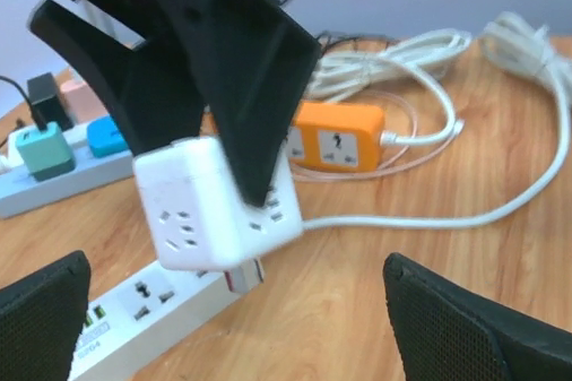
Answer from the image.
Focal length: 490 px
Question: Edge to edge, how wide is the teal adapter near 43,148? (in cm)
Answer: 4.4 cm, roughly.

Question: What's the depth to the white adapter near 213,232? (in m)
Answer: 0.204 m from the camera.

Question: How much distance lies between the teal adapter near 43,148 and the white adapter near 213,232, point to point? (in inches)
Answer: About 12.2 in, straight-line.

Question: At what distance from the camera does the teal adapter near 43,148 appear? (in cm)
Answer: 45.5 cm, roughly.

